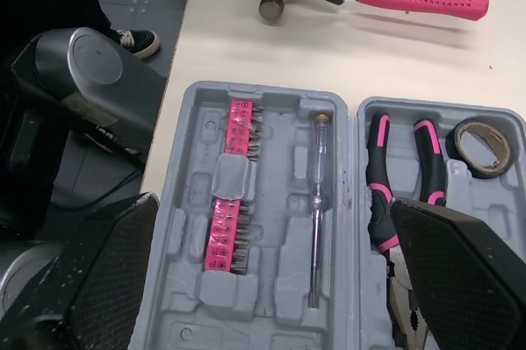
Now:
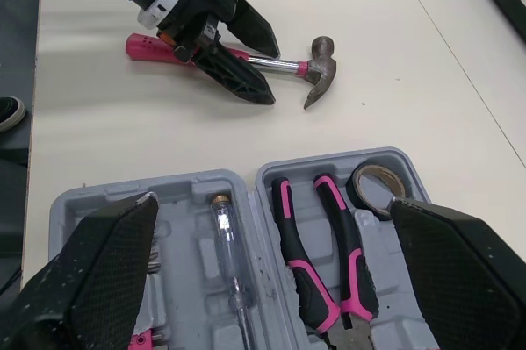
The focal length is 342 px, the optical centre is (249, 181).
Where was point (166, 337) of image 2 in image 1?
[250, 212]
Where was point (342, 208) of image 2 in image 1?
[436, 152]
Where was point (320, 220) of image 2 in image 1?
[411, 161]
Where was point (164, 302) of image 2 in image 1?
[255, 185]
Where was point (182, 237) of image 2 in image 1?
[281, 141]
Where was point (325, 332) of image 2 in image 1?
[387, 250]
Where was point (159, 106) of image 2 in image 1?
[286, 33]
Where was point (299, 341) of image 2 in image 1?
[362, 248]
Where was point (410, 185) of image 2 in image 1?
[518, 151]
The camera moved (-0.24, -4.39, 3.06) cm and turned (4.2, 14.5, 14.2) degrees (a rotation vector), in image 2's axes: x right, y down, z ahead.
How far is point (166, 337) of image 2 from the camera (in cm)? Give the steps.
Match in image 1: (250, 212)
Lens distortion: small
Corrected for the turn = (250, 212) rotated by (-4.2, -14.5, -14.2) degrees = (173, 248)
Parallax in y = 248 - 337 = -89 px
Pixels from centre = 248 - 181 = 67 px
Depth = (focal length × move down - pixels from centre × move ahead) / parallax = (342 × (-4.39) - 67 × 3.06) / (-89) = (-1501.38 - 205.02) / (-89) = -1706.4 / (-89) = 19.2 cm
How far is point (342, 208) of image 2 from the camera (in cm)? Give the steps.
Match in image 1: (436, 152)
Lens distortion: small
Corrected for the turn = (436, 152) rotated by (-4.2, -14.5, -14.2) degrees = (327, 148)
Parallax in y = 148 - 208 = -60 px
Pixels from centre = 148 - 181 = -33 px
Depth = (focal length × move down - pixels from centre × move ahead) / parallax = (342 × (-4.39) - (-33) × 3.06) / (-60) = (-1501.38 - (-100.98)) / (-60) = -1400.4 / (-60) = 23.3 cm
